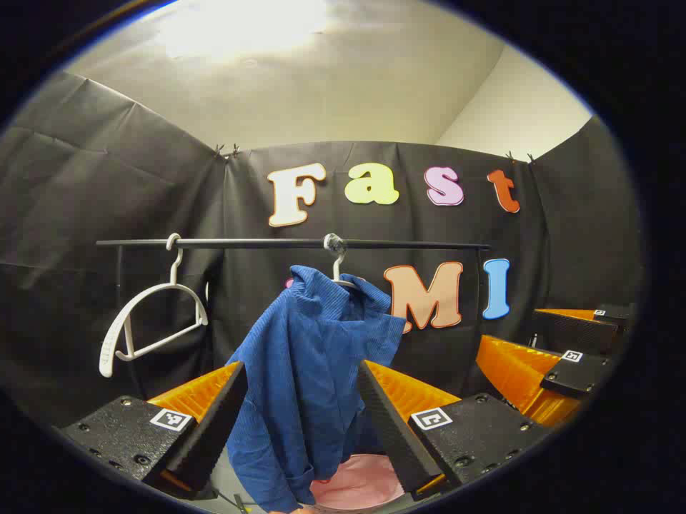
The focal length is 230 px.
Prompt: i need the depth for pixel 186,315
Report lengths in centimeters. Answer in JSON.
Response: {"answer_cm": 65.1}

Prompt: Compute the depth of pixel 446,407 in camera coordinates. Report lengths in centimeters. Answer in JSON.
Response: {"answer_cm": 7.0}

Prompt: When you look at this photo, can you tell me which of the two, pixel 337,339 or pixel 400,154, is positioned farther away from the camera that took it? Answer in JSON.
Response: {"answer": "pixel 400,154"}

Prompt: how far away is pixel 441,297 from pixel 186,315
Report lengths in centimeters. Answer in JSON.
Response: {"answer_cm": 95.2}

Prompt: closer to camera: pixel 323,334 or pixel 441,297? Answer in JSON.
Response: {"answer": "pixel 323,334"}

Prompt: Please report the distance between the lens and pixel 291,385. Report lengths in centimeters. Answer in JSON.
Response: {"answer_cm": 22.7}

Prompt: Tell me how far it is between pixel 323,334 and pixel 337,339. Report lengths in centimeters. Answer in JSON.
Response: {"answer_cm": 2.3}

